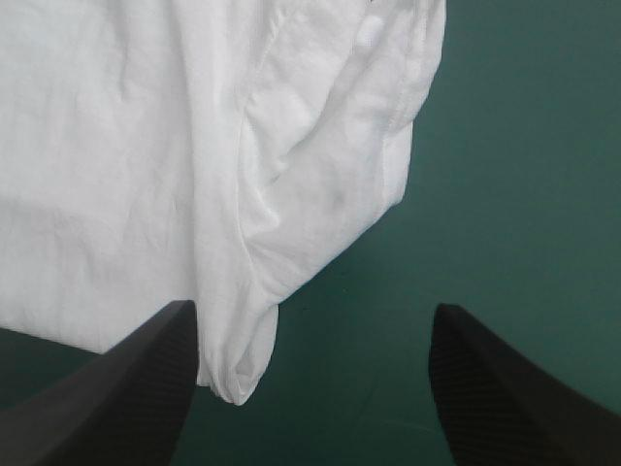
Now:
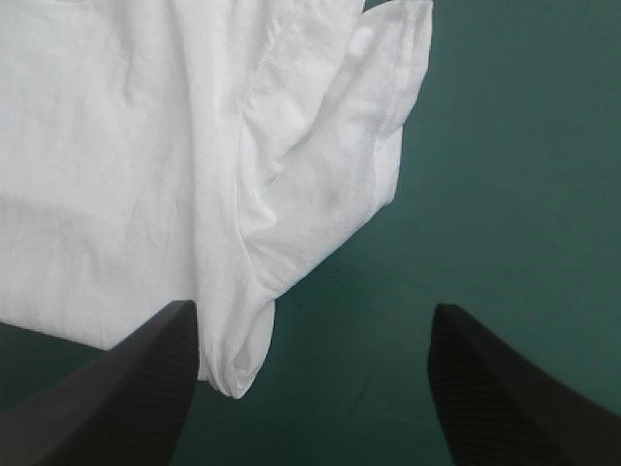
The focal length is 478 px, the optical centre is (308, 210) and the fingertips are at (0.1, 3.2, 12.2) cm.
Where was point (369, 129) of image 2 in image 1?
[377, 125]
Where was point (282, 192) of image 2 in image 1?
[286, 192]
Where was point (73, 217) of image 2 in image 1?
[68, 218]
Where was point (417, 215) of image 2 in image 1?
[428, 215]
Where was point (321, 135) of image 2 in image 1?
[327, 132]
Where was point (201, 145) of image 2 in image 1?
[200, 143]
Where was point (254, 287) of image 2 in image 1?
[257, 292]
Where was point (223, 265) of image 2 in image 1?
[224, 269]
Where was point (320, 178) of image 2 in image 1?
[326, 177]
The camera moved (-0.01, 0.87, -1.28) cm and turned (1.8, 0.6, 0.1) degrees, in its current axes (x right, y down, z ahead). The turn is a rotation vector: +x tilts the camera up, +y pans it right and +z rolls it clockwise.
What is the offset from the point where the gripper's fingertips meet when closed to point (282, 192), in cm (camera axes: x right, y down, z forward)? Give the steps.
Match in image 1: (286, 192)
Lens distortion: small
With the camera's turn undone = (286, 192) rotated by (-1.8, -0.6, -0.1) degrees = (281, 207)
Parallax in y = 207 - 192 = 15 px
Pixels from centre = 207 - 210 = -3 px
Depth = (focal length * move down - pixels from centre * move ahead) / parallax = (478 * 0.87 - (-3) * (-1.28)) / 15 = (415.86 - 3.84) / 15 = 412.02 / 15 = 27.5 cm
Right of the camera = (x - centre x) * depth / focal length = (282 - 308) * 27.5 / 478 = -1.5 cm
Down from the camera = (y - centre y) * depth / focal length = (192 - 210) * 27.5 / 478 = -1.0 cm
Offset = (right, down, depth) - fingertips = (-1.5, -1.0, 27.5) - (0.1, 3.2, 12.2) = (-1.6, -4.2, 15.3) cm
Between the fingers? no
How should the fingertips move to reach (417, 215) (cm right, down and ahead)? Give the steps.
Match in image 1: (428, 215)
Lens distortion: small
With the camera's turn undone = (428, 215) rotated by (-1.8, -0.6, -0.1) degrees = (423, 230)
Parallax in y = 230 - 215 = 15 px
Pixels from centre = 230 - 210 = 20 px
Depth = (focal length * move down - pixels from centre * move ahead) / parallax = (478 * 0.87 - 20 * (-1.28)) / 15 = (415.86 - (-25.6)) / 15 = 441.46 / 15 = 29.4 cm
Right of the camera = (x - centre x) * depth / focal length = (417 - 308) * 29.4 / 478 = 6.7 cm
Down from the camera = (y - centre y) * depth / focal length = (215 - 210) * 29.4 / 478 = 0.3 cm
Offset = (right, down, depth) - fingertips = (6.7, 0.3, 29.4) - (0.1, 3.2, 12.2) = (6.6, -2.9, 17.2) cm
Between the fingers? no
